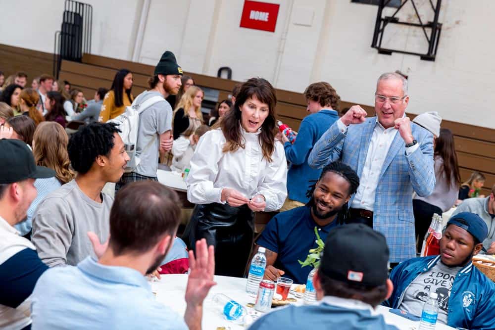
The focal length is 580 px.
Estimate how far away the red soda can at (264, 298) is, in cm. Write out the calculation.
Edge pixels: (268, 280), (261, 312)
Physical size ≈ 13.6 cm
Size in the image = sqrt((268 - 261)^2 + (312 - 280)^2) = 33 px
Depth = focal length * physical size / size in the image = 580 * 13.6 / 33 = 239.0 cm
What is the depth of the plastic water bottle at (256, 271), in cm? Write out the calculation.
Edge pixels: (262, 246), (250, 294)
Physical size ≈ 22.3 cm
Size in the image = sqrt((262 - 250)^2 + (294 - 246)^2) = 49 px
Depth = focal length * physical size / size in the image = 580 * 22.3 / 49 = 264.0 cm
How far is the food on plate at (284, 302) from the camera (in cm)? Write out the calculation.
Edge pixels: (271, 303), (297, 302)
Physical size ≈ 11.4 cm
Size in the image = sqrt((297 - 271)^2 + (303 - 302)^2) = 26 px
Depth = focal length * physical size / size in the image = 580 * 11.4 / 26 = 254.3 cm
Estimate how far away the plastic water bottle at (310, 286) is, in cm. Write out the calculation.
Edge pixels: (312, 269), (311, 303)
Physical size ≈ 15.3 cm
Size in the image = sqrt((312 - 311)^2 + (303 - 269)^2) = 34 px
Depth = focal length * physical size / size in the image = 580 * 15.3 / 34 = 261.0 cm
